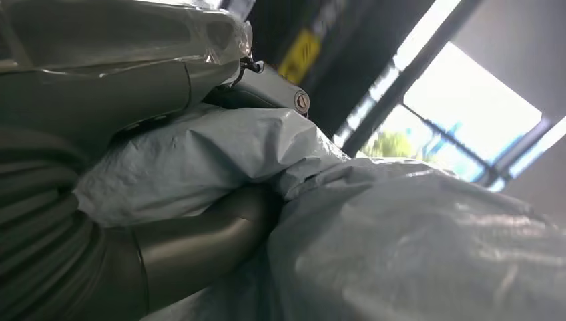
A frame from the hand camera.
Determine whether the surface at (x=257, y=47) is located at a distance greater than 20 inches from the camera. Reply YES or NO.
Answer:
NO
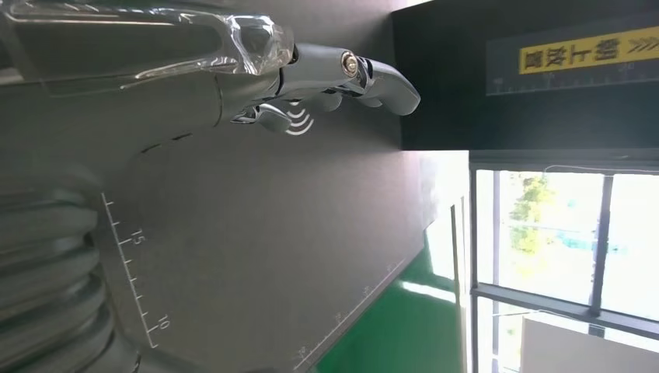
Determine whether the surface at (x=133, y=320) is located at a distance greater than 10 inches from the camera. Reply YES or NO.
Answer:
NO
